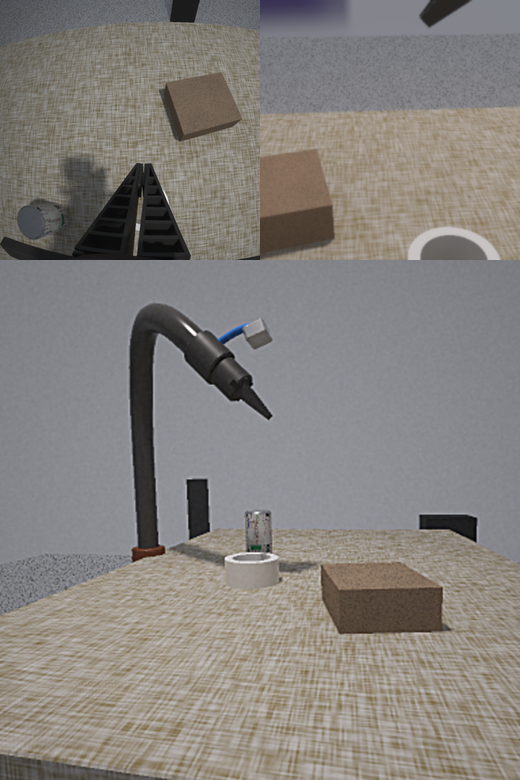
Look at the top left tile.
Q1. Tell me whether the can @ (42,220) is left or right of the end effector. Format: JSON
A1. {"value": "left"}

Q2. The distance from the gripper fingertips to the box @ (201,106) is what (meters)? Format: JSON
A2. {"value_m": 0.325}

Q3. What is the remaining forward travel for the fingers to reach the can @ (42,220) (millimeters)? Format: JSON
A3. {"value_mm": 69}

